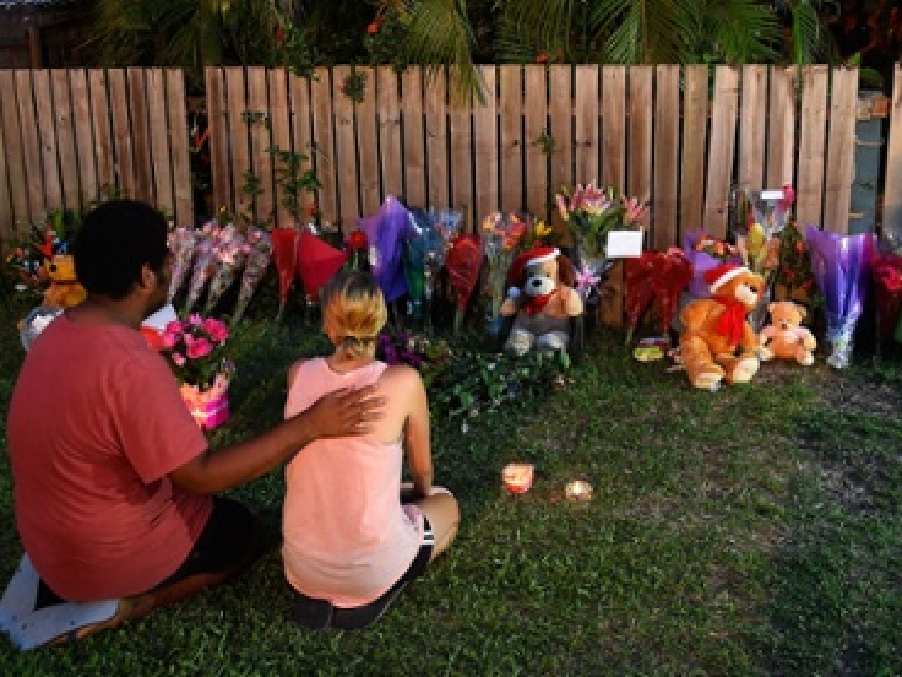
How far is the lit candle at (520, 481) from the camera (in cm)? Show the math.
Opposite edges: (501, 478), (534, 478)
Actual size ~ 12.8 cm
Apparent size = 534 - 501 = 33 px
Focal length ~ 1160 px
Distance from the camera = focal length * actual size / apparent size = 1160 * 12.8 / 33 = 449.9 cm
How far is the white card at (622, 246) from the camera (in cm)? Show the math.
Opposite edges: (606, 244), (643, 244)
Actual size ~ 19.6 cm
Apparent size = 643 - 606 = 37 px
Distance from the camera = focal length * actual size / apparent size = 1160 * 19.6 / 37 = 614.5 cm
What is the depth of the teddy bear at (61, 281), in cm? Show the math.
Opposite edges: (63, 254), (63, 309)
Actual size ~ 28.7 cm
Apparent size = 309 - 254 = 55 px
Distance from the camera = focal length * actual size / apparent size = 1160 * 28.7 / 55 = 605.3 cm
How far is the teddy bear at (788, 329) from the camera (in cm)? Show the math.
Opposite edges: (788, 300), (788, 361)
Actual size ~ 30.5 cm
Apparent size = 361 - 300 = 61 px
Distance from the camera = focal length * actual size / apparent size = 1160 * 30.5 / 61 = 580.0 cm
